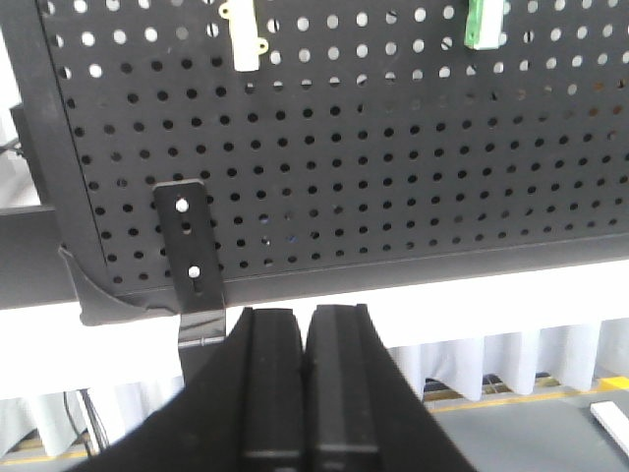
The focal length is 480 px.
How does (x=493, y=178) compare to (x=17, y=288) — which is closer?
(x=493, y=178)

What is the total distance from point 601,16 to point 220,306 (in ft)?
0.953

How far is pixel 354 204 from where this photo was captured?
1.012ft

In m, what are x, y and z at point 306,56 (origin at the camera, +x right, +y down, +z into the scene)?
(0.002, -0.088, 0.270)

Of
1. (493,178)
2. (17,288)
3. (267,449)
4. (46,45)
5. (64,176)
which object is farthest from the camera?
(17,288)

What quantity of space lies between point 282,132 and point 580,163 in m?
0.197

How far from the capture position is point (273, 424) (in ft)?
0.244

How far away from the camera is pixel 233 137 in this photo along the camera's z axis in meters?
0.283

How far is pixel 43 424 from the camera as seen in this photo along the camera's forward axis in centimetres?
121.1

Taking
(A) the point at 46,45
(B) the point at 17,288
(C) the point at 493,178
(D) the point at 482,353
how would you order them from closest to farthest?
(A) the point at 46,45
(C) the point at 493,178
(B) the point at 17,288
(D) the point at 482,353

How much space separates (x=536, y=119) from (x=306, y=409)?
278mm

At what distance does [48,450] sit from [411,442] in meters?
1.466

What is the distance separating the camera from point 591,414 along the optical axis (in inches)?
50.51

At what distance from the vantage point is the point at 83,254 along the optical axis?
11.90 inches

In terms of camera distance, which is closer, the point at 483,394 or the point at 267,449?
the point at 267,449

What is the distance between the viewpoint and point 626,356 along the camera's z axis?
135.9cm

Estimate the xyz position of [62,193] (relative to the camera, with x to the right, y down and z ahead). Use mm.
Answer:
(-141, -13, 285)

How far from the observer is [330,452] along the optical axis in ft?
0.224

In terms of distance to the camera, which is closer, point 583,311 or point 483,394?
point 583,311

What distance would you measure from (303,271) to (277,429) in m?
0.252

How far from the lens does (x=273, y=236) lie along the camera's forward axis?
0.312 m

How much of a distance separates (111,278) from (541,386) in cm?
139.2

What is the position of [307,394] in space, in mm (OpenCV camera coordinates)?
(1, 30, 82)
